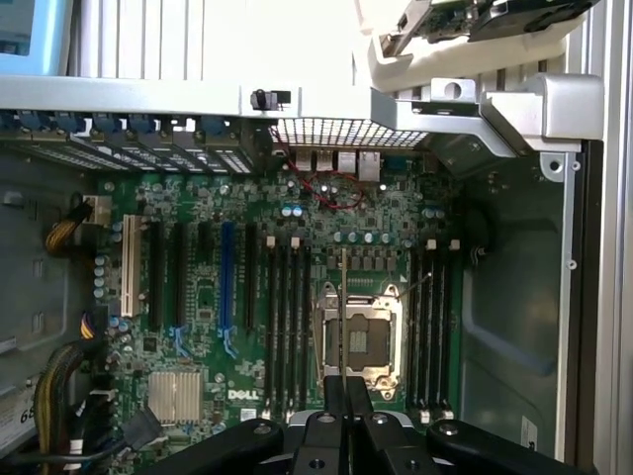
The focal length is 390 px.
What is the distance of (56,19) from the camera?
1.065 feet

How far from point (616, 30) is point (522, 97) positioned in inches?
11.06

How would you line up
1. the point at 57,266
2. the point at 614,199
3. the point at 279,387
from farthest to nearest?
the point at 614,199 > the point at 279,387 > the point at 57,266

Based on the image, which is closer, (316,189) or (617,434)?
(316,189)

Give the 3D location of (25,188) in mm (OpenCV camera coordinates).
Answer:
(-198, -36, 262)

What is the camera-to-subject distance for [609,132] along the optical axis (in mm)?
369

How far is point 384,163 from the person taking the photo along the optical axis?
0.341m

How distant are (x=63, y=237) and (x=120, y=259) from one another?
0.067 metres

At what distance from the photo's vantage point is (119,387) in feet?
1.112

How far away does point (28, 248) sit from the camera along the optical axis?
10.55 inches

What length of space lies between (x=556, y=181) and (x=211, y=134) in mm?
190

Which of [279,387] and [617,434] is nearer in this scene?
[279,387]

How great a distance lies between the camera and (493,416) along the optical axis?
28.6cm

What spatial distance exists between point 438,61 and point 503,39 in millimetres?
62

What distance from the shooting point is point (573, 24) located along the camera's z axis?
0.331 m

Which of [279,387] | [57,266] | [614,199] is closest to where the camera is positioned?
[57,266]

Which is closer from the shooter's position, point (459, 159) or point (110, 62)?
point (459, 159)

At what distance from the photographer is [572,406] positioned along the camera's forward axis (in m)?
0.196

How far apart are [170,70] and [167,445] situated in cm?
33.7

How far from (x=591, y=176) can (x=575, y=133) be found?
0.024 m

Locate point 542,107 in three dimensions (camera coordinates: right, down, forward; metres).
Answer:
(0.116, -0.069, 0.197)

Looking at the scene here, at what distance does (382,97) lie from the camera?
0.653 ft

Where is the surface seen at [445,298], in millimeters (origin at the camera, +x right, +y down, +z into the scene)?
(115, 50, 344)
